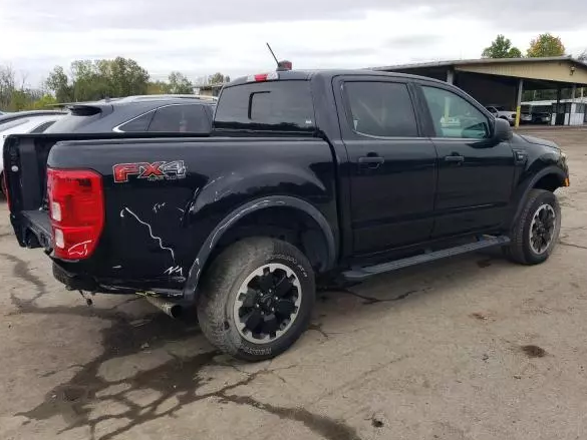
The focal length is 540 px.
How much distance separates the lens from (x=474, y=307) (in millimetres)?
4483

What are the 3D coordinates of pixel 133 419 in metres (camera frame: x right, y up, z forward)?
(-0.87, -1.08, 2.93)

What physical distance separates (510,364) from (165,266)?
226 centimetres

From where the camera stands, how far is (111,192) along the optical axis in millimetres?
2916

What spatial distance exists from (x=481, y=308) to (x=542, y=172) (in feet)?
5.93

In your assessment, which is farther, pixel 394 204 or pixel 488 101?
pixel 488 101

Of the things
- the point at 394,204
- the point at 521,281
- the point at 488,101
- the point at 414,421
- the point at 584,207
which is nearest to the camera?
the point at 414,421

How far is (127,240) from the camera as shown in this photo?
3.03 meters

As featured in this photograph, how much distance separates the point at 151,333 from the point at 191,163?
161cm

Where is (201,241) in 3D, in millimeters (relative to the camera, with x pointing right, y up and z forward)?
(-549, -125, 3214)

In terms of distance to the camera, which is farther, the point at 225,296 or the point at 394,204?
the point at 394,204

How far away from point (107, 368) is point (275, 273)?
1.26 m

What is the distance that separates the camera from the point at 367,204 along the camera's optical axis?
13.0ft

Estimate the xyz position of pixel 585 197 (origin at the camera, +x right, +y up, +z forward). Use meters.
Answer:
(5.33, 0.40, 9.83)

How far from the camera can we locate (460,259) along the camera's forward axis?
595cm

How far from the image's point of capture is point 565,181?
5.83 meters

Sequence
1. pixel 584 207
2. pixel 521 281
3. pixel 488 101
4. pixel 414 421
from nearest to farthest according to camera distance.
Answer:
pixel 414 421, pixel 521 281, pixel 584 207, pixel 488 101

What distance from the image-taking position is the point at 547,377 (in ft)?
10.8

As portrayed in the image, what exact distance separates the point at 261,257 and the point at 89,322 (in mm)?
1753

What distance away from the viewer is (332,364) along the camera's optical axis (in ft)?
11.6

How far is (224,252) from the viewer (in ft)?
11.3

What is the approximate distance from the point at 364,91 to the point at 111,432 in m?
2.91

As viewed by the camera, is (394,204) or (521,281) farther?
(521,281)
